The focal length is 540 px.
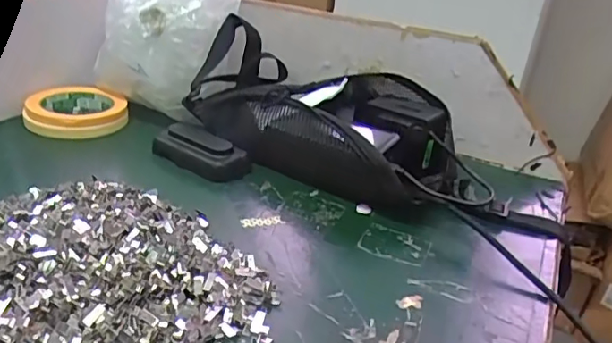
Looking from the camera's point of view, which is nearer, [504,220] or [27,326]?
[27,326]

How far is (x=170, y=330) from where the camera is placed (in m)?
0.334

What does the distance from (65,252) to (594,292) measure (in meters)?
1.436

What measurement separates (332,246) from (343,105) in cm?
17.9

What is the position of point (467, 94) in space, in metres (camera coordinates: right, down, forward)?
(0.183, -0.088, 0.616)

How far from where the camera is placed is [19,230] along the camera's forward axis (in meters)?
0.390

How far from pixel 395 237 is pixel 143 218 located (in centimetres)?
20.8

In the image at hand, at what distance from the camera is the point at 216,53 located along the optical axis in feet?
2.144

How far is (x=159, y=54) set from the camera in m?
0.605

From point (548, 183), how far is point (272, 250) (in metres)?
0.336

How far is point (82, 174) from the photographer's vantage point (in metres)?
0.612

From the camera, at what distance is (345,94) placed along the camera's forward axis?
1.956 ft

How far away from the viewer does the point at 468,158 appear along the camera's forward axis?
0.624 meters

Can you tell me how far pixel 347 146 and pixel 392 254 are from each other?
0.110 meters

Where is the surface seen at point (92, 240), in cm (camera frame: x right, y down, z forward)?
(-15.0, 4.9, 38.2)

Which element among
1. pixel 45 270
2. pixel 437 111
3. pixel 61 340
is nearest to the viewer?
pixel 61 340

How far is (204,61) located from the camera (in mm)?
630

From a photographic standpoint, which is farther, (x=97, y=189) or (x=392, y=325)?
(x=97, y=189)

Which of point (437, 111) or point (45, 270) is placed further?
point (437, 111)

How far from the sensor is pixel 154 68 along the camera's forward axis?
608mm

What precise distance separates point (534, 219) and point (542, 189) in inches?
3.50

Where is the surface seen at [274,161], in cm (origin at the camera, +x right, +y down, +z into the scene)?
(-3.2, -1.0, 55.2)

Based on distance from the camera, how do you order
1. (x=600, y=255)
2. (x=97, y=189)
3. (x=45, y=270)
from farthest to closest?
(x=600, y=255)
(x=97, y=189)
(x=45, y=270)
